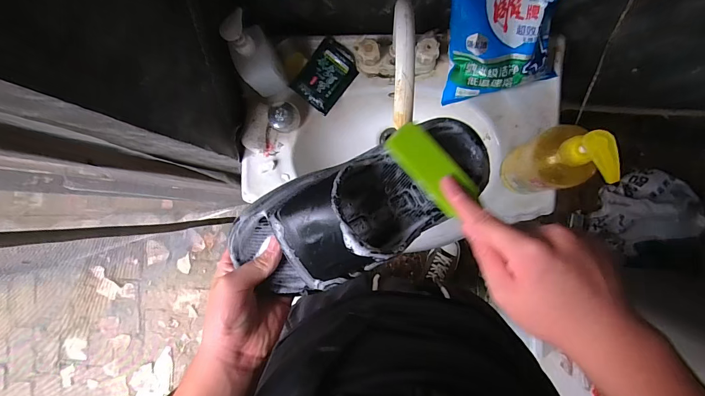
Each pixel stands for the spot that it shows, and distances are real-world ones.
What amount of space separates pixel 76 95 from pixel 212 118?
0.814 feet

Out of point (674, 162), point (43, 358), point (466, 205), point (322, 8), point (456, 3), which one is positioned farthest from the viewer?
point (43, 358)

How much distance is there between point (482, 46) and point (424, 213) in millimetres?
326

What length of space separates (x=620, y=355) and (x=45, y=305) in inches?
79.30

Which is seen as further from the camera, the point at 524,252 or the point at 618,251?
the point at 618,251

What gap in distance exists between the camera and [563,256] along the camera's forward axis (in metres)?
0.27

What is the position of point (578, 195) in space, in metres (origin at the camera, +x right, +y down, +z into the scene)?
(0.810, -0.009, 1.273)

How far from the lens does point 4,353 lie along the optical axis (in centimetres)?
151.6

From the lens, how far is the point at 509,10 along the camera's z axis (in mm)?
530

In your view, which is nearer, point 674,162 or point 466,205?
point 466,205

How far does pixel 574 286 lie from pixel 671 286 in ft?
4.11

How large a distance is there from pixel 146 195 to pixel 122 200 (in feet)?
0.20

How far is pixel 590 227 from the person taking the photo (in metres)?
1.29

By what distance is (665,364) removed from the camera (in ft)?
0.81

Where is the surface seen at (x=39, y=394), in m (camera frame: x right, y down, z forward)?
(-1.330, 0.834, 1.507)

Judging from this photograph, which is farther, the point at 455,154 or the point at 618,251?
the point at 618,251

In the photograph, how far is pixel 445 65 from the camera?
65.1cm

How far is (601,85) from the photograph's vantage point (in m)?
0.86

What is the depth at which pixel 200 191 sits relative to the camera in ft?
2.72

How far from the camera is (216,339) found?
33.6 centimetres

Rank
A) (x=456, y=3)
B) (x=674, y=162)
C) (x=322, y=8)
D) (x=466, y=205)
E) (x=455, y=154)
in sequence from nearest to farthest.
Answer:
(x=466, y=205) < (x=455, y=154) < (x=456, y=3) < (x=322, y=8) < (x=674, y=162)

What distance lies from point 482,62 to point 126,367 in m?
1.77

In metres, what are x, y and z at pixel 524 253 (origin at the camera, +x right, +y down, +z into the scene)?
(0.135, 0.044, 0.279)
